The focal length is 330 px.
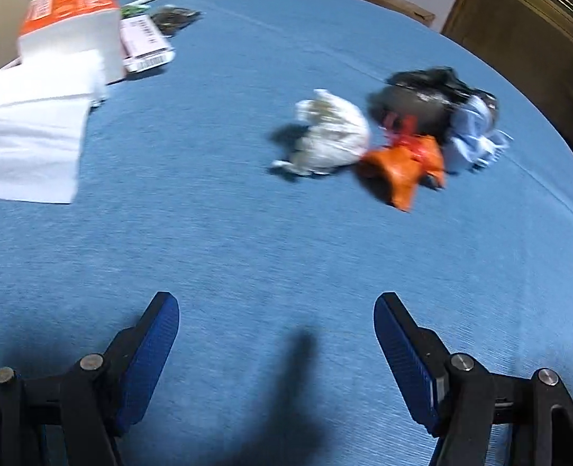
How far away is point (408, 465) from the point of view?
0.121 m

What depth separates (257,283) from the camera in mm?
162

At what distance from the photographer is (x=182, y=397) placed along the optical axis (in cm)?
12.2

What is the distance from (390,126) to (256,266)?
0.184 meters

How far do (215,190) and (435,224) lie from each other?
0.493ft

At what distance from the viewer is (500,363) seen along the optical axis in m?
0.161

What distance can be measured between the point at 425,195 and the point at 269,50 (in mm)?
225

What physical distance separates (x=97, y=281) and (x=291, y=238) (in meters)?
0.107

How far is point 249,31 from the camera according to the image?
336 millimetres

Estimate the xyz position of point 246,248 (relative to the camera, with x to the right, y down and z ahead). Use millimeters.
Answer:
(-21, 8, 172)

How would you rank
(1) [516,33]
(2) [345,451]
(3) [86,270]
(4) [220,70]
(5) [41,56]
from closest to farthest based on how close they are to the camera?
(2) [345,451] < (3) [86,270] < (5) [41,56] < (4) [220,70] < (1) [516,33]

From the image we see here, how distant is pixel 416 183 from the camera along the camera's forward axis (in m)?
0.233

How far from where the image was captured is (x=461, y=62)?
18.52 inches

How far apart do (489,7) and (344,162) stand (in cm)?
254.7

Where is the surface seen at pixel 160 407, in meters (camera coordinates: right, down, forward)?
(-0.053, 0.076, 0.117)

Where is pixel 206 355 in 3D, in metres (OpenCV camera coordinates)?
(-0.035, 0.055, 0.136)

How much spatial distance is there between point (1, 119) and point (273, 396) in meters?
0.231

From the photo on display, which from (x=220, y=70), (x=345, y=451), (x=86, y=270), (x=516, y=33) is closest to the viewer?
(x=345, y=451)

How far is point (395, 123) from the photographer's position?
0.871 ft

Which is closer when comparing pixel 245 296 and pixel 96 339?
pixel 96 339

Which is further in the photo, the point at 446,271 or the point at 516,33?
the point at 516,33

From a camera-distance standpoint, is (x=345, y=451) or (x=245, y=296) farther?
(x=245, y=296)

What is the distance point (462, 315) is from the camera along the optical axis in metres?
0.176
